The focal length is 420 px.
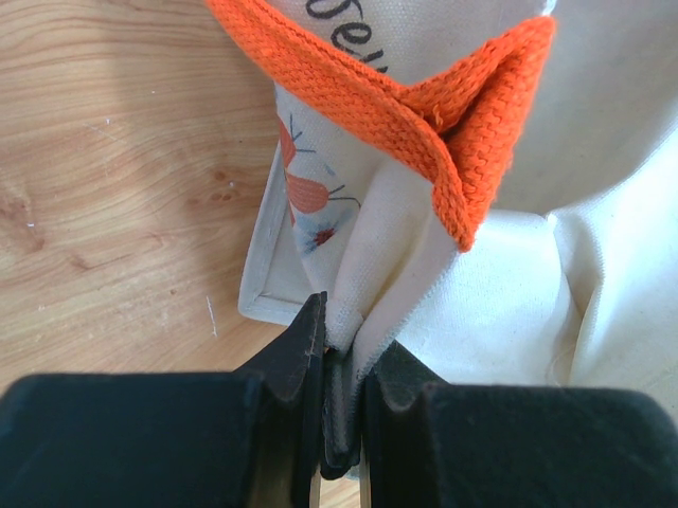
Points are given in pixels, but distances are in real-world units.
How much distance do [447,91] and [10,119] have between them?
204 mm

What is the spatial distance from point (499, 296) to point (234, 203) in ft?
0.454

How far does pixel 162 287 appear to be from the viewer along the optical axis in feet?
0.679

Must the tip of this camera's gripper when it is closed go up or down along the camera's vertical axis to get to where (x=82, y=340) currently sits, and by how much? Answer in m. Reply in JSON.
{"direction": "down", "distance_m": 0.021}

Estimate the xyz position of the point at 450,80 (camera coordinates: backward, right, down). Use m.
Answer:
(-0.068, 0.017, -0.029)

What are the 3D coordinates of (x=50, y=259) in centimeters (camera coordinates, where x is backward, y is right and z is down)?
(-19.1, -13.8, 0.1)

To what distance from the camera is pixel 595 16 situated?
22.3 centimetres

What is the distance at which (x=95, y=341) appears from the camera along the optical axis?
199mm

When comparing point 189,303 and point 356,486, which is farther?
point 356,486

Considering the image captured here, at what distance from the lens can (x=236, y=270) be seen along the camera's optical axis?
8.57 inches

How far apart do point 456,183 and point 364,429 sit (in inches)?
2.23

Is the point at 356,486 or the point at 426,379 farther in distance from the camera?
the point at 356,486

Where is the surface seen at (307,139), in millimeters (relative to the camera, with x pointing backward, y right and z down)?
(-115, -11, -33)

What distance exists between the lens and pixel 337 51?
0.078 meters

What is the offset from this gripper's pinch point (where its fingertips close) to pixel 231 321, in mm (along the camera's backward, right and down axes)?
(-70, -60, 15)

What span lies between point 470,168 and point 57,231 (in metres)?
0.197

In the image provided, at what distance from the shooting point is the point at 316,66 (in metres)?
0.082

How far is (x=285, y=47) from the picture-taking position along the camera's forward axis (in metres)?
0.086

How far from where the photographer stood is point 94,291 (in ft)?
0.648

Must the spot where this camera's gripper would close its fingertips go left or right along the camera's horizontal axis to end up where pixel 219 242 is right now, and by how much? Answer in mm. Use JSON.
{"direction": "left", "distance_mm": 64}

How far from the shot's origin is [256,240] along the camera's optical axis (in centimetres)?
21.2

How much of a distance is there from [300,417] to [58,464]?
0.036 metres

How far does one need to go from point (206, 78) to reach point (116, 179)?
0.066 m

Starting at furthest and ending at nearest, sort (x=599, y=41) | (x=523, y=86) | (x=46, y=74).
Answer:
(x=599, y=41) → (x=46, y=74) → (x=523, y=86)

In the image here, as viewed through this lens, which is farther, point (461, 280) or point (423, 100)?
point (461, 280)

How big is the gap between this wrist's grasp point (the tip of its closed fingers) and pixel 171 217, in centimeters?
11.0

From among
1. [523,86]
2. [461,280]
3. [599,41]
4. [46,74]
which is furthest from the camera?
[599,41]
